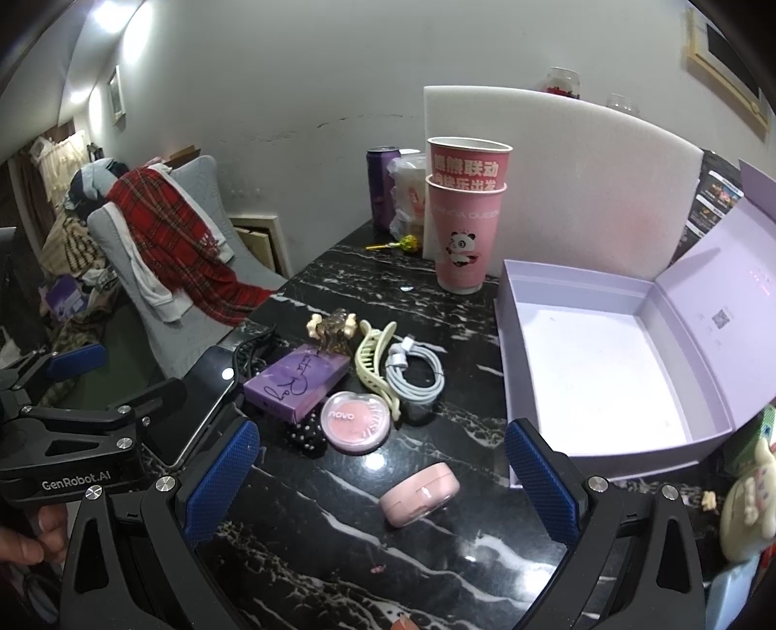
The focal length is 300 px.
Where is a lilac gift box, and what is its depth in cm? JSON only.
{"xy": [634, 377], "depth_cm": 23.1}
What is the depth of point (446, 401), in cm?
24.7
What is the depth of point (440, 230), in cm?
30.7
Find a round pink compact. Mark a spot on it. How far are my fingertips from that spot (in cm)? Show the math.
Where the fingertips would meet: at (385, 413), depth ≈ 12.9 cm
Round pink compact: at (354, 420), depth ≈ 22.9 cm
Ahead = object depth - fingertip depth = 22.9 - 12.9 = 10.0 cm
Right of the fingertips ≈ -2.4 cm
Down from the fingertips ≈ 3.4 cm
Straight-line distance = √(ahead² + right² + down²) = √(10.0² + (-2.4)² + 3.4²) = 10.8 cm
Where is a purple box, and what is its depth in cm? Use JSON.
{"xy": [297, 381], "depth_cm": 22.5}
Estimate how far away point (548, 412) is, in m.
0.223
